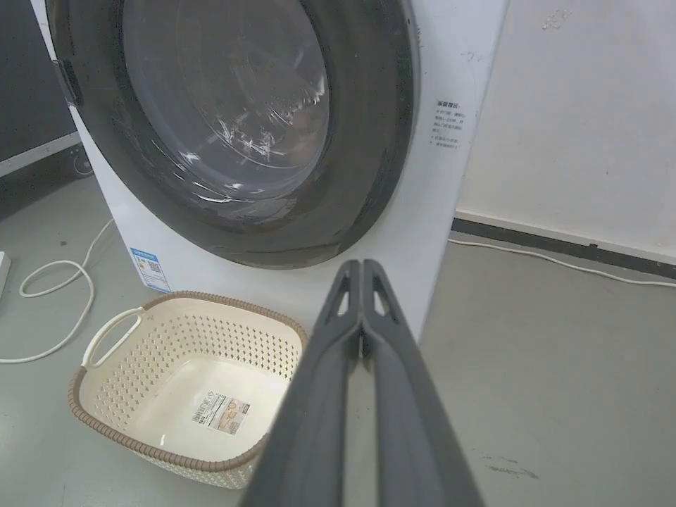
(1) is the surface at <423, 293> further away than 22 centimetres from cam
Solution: Yes.
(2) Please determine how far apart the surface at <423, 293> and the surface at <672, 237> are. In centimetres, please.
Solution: 80.5 centimetres.
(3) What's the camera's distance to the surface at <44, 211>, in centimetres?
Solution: 111.7 centimetres.
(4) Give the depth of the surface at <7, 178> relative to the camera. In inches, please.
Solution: 47.7 inches.
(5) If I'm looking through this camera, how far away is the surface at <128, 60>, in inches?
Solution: 18.5 inches.
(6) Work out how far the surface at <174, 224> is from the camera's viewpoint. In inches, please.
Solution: 22.0 inches.
